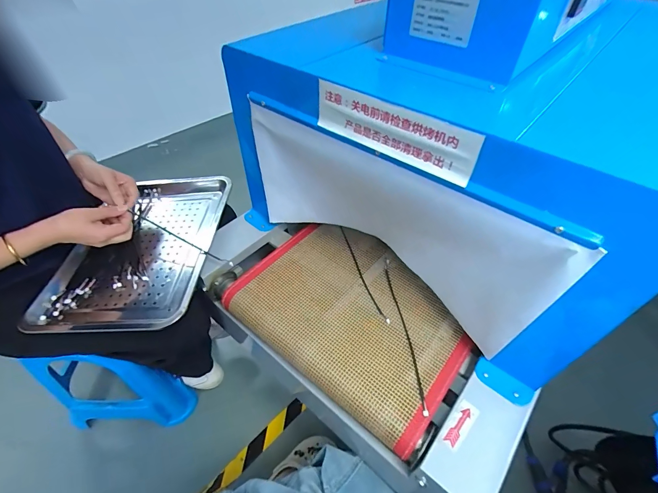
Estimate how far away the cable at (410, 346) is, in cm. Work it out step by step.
Opposite edges: (385, 258), (427, 417)
Real size ≈ 27.4 cm
Apparent size = √((427 − 385)² + (417 − 258)²) = 164 px
Focal length ≈ 340 px
Distance from the camera = focal length × real size ÷ apparent size = 340 × 27.4 ÷ 164 = 56.8 cm
